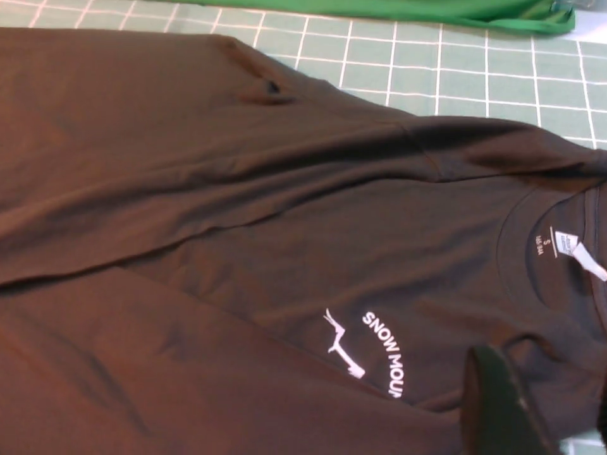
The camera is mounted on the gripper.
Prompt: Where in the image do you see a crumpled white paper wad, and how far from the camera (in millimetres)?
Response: I can't find the crumpled white paper wad in this picture.

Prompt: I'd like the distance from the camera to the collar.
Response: 441 millimetres

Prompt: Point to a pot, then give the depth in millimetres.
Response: I don't see the pot anywhere in the frame.

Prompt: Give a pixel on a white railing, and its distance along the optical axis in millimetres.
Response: I don't see a white railing.

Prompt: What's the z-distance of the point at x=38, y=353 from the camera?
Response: 413 millimetres

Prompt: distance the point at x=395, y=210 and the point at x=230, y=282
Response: 146 millimetres

